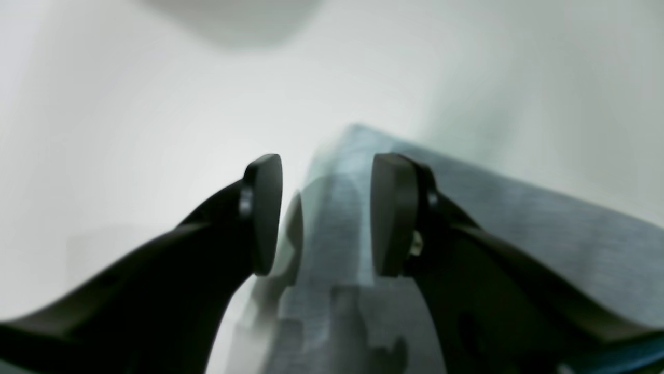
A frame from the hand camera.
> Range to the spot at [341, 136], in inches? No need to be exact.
7
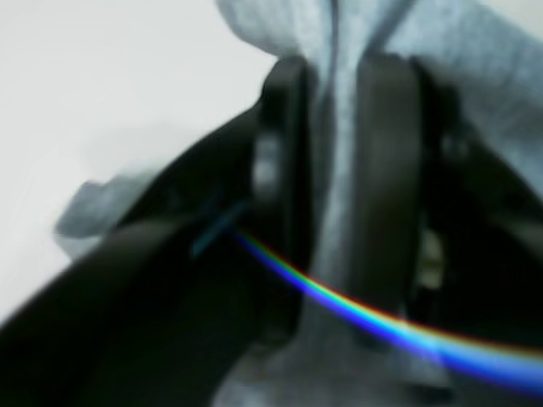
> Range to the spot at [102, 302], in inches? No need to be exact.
3
